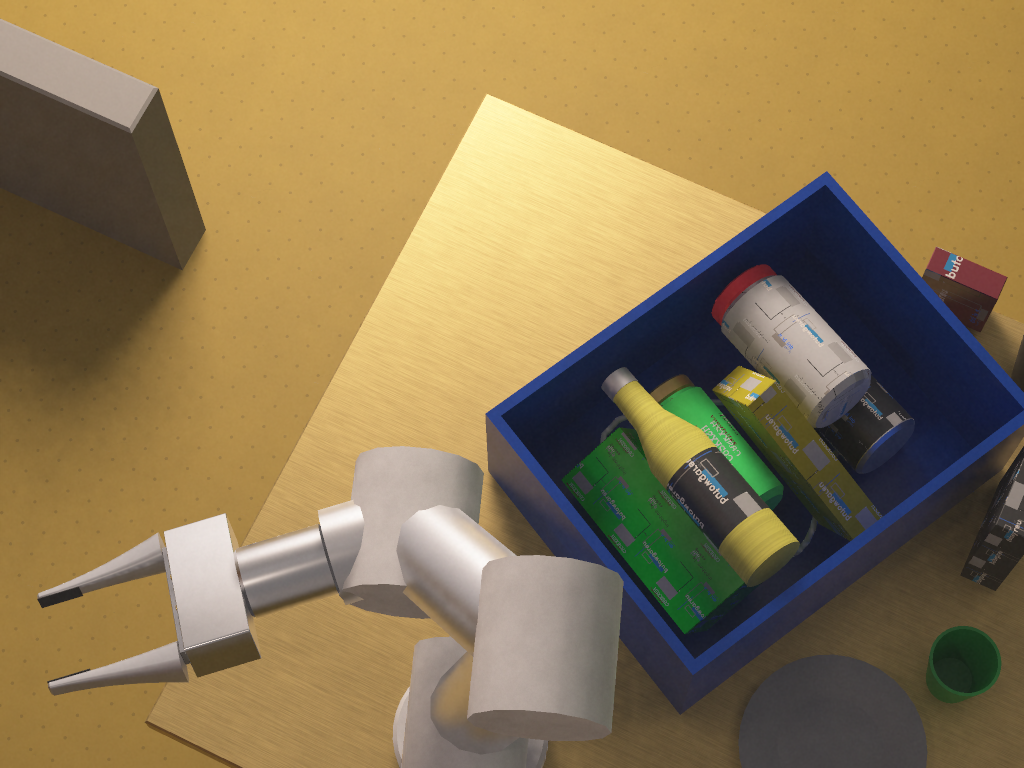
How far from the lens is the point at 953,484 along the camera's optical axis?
2005 mm

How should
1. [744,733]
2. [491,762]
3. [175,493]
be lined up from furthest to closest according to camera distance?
[175,493], [744,733], [491,762]

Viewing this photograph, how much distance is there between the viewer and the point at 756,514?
1.95 m

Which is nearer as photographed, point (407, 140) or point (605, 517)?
point (605, 517)

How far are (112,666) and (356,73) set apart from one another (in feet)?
4.54

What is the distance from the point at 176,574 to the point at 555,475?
0.45 m

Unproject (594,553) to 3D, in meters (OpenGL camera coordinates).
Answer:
(0.073, -0.150, -1.952)

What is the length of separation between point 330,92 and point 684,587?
1.21 meters

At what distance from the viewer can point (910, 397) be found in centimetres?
217.1

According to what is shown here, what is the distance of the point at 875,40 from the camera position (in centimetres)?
303.3

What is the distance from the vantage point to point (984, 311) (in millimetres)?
2150

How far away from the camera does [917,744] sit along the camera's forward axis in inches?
80.35

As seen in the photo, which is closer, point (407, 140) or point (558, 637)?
point (558, 637)

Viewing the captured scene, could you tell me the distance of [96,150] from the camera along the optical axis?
264.8 cm

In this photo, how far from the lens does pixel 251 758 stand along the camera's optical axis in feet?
6.75

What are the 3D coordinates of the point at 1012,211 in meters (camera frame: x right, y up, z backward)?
(0.667, 0.230, -2.944)

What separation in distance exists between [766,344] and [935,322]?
157 millimetres

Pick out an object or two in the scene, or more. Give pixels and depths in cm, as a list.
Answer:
- box (964,287): 212.4 cm
